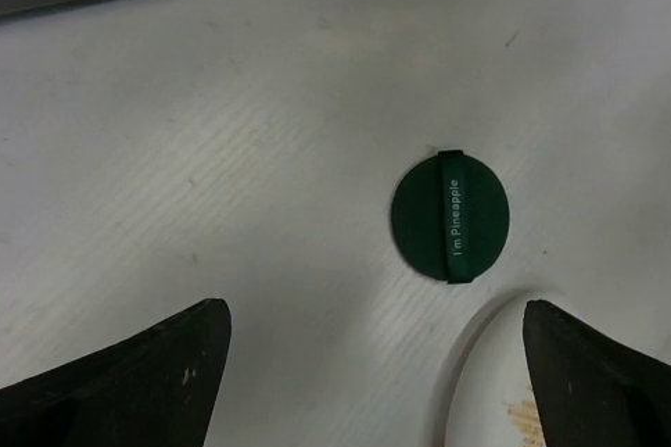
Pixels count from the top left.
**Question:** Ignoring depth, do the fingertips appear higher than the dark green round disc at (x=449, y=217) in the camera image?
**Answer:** No

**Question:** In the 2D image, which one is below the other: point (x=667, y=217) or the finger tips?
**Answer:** The finger tips

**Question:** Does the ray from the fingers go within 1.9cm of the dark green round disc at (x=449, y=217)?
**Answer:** No

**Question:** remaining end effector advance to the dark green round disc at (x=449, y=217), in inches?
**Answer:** 2.5in

